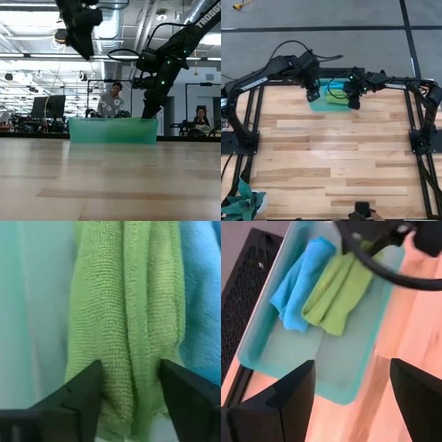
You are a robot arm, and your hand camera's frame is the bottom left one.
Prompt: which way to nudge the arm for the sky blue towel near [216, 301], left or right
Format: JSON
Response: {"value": "right"}

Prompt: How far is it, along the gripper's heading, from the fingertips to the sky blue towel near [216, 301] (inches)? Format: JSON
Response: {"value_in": 0.8}

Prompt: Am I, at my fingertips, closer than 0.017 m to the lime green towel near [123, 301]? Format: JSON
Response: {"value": false}

